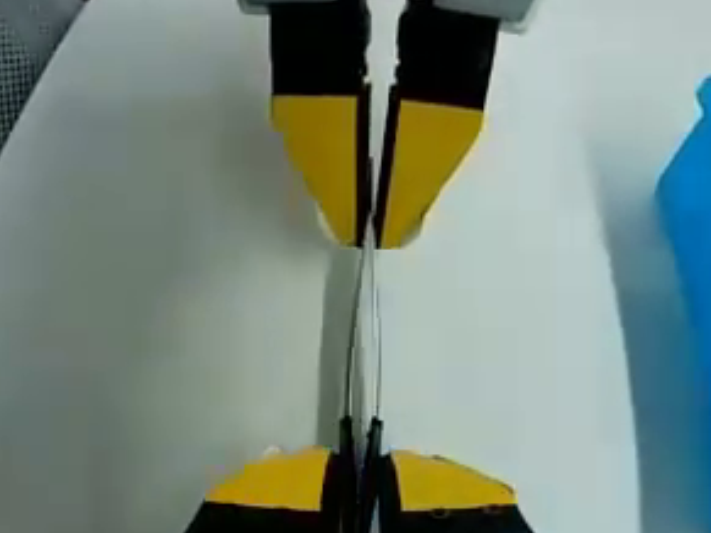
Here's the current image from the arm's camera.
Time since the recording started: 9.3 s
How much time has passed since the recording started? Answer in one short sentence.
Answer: 9.3 s have passed since the recording started.
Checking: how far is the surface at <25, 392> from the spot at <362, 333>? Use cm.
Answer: Approximately 10.6 cm.
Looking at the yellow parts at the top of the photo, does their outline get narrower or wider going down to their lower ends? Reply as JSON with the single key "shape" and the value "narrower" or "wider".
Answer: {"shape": "narrower"}
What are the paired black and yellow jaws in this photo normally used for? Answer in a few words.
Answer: Gripping and holding objects
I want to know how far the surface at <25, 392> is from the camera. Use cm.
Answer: The surface at <25, 392> sits about 13.2 cm away.
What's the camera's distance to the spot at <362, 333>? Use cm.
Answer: Estimated at 14.7 cm.
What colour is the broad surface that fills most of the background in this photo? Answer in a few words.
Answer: White or pale grey
